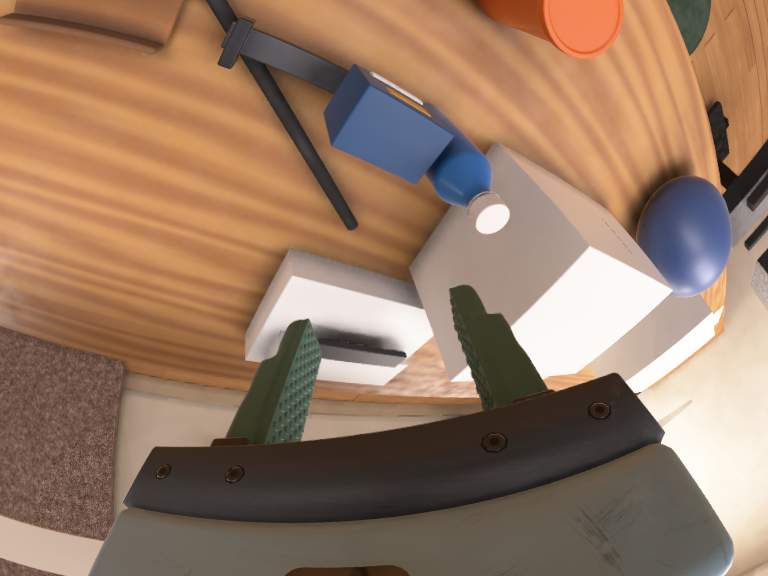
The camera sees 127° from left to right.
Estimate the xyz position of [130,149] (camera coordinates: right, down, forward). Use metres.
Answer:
(-0.307, -0.168, 0.319)

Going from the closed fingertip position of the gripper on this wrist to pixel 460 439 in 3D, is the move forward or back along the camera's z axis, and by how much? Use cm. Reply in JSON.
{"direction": "back", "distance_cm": 9.5}

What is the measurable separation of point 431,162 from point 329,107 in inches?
4.36

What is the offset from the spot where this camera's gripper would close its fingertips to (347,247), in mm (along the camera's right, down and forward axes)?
(-56, -78, 379)

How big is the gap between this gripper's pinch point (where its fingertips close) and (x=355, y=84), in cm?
21.1

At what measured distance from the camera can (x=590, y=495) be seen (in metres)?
0.04

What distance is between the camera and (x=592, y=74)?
0.37 meters

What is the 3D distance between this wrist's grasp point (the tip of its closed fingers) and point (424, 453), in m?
0.10

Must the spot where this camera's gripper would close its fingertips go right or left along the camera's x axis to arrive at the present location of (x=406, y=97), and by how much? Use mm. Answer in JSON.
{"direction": "right", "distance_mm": 21}

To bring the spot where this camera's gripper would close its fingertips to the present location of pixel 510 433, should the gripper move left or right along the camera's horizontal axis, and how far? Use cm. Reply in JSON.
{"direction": "right", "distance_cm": 2.3}

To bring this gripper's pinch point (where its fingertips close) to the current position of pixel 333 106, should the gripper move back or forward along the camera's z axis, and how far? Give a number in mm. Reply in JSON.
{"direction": "forward", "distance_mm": 133}

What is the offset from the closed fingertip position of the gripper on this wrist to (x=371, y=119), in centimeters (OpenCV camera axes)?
(-0.9, -14.7, 9.8)

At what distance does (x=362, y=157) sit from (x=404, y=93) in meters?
0.08

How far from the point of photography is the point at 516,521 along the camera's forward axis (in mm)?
39

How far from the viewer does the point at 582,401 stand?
56mm

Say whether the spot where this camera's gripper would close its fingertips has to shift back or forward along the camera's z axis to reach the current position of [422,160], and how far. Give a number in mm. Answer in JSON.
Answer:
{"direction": "forward", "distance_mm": 138}

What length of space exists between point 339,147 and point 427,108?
0.11 m

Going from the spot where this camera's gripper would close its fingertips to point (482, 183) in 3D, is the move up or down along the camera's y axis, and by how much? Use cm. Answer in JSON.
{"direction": "up", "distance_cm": 10.6}

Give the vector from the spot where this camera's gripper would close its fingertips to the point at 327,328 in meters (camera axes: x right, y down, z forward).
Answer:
(-0.095, 0.053, 0.425)

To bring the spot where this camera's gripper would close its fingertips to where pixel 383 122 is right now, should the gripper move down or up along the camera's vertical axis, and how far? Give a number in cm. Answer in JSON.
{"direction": "up", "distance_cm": 14.6}
